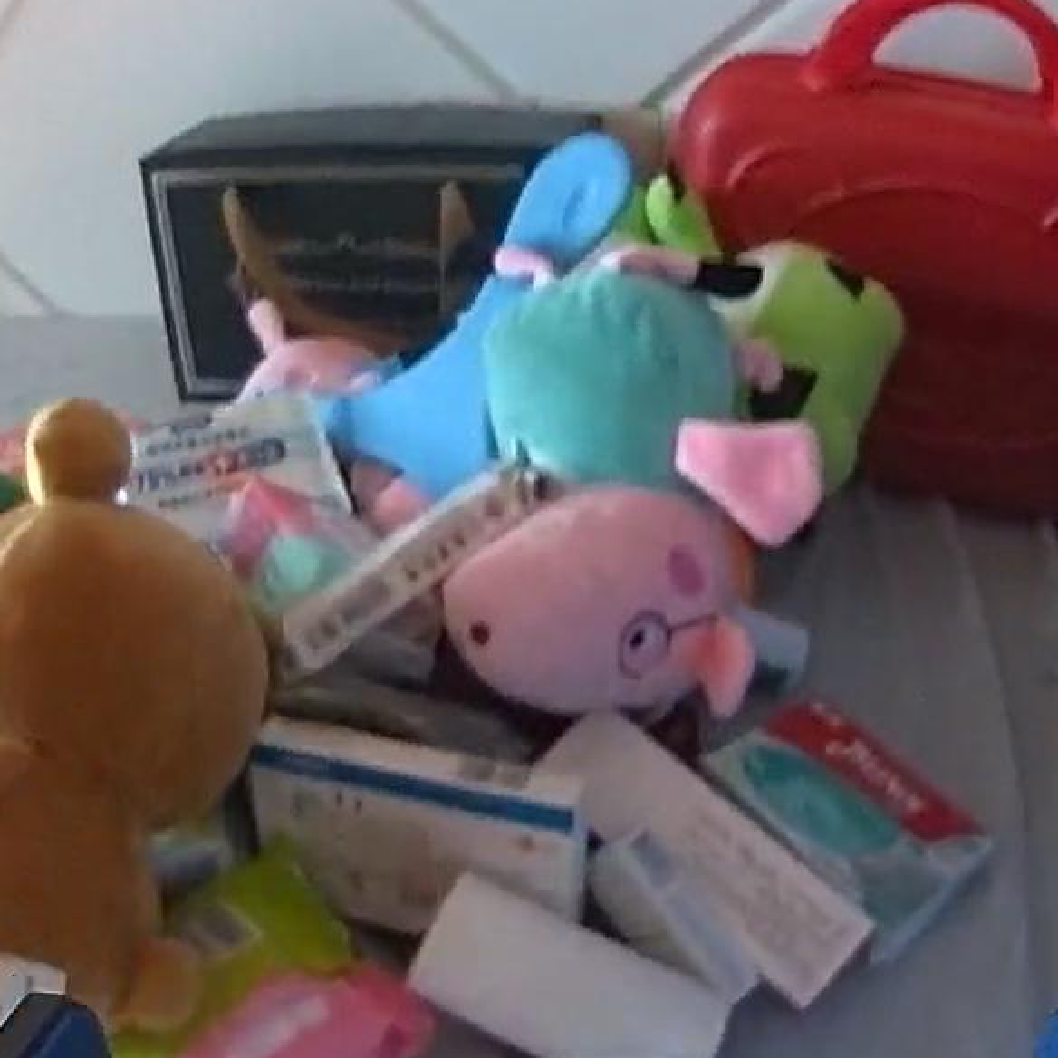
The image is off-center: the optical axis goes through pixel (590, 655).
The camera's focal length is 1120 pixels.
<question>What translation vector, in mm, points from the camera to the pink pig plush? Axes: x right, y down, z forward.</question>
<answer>(8, -25, 362)</answer>
